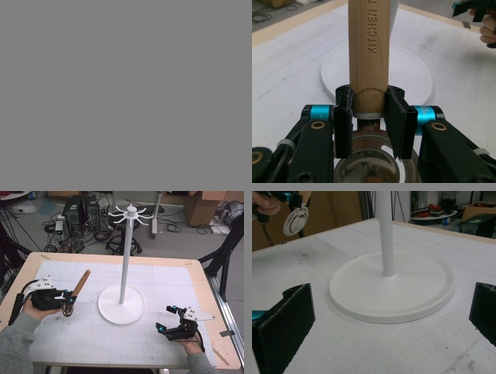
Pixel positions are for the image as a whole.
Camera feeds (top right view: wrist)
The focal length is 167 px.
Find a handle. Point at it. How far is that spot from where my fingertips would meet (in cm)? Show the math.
Where the fingertips would meet: at (366, 102), depth: about 11.4 cm
Handle: at (369, 48), depth: about 9.1 cm
Ahead = object depth - fingertip depth = 9.1 - 11.4 = -2.3 cm
Right of the fingertips: about -0.1 cm
Down from the fingertips: about -3.1 cm
Straight-line distance = sqrt(ahead^2 + right^2 + down^2) = sqrt((-2.3)^2 + (-0.1)^2 + (-3.1)^2) = 3.9 cm
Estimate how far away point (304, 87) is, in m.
0.29
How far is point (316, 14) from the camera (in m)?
0.49
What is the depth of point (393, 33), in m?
0.45
